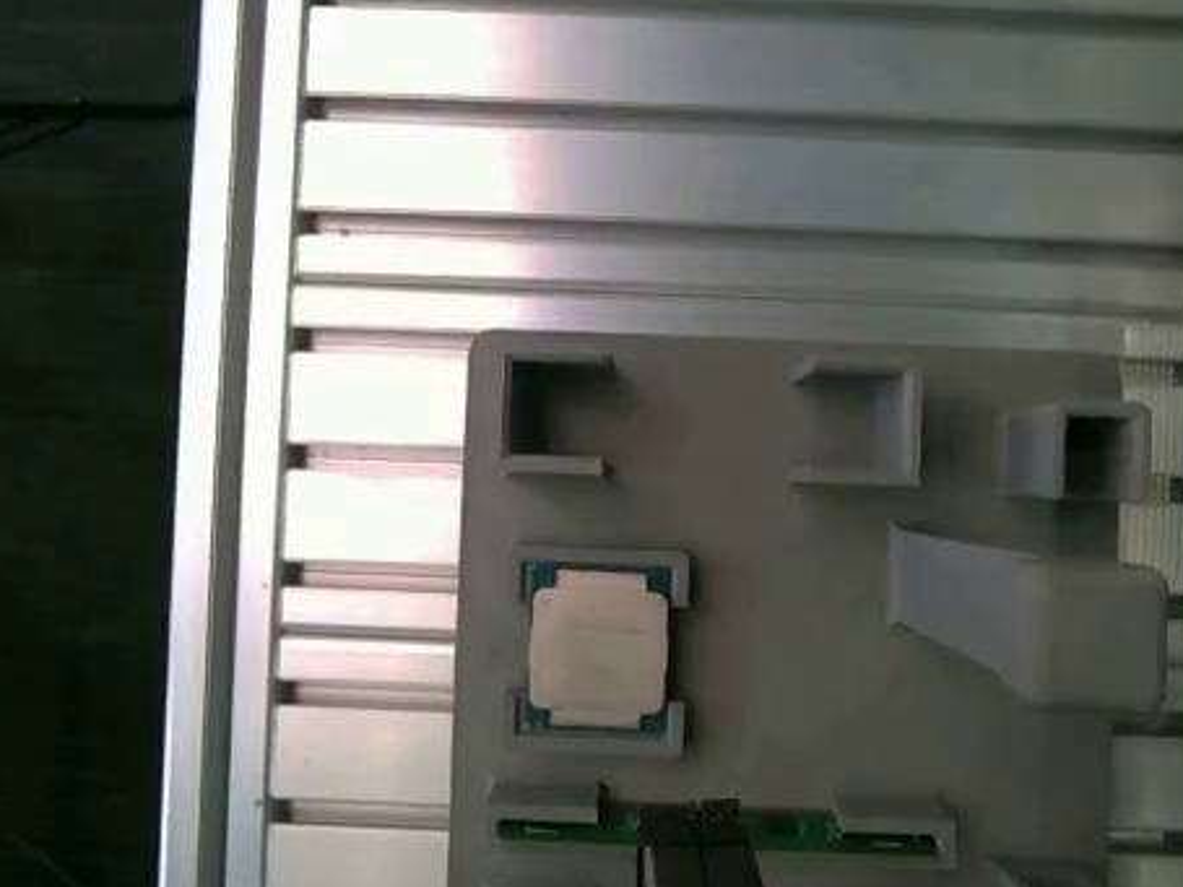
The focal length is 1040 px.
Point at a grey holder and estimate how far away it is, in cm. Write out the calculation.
Position in the image: (1072, 630)
Endpoints: (1014, 690), (1036, 556)
Apparent span = √((1036 − 1014)² + (690 − 556)²) = 136 px
Real span ≈ 2.7 cm
Distance = focal length × real span / apparent span = 1040 × 2.7 / 136 = 20.6 cm
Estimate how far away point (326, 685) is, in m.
0.349
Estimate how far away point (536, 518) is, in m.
0.341
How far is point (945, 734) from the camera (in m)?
0.340
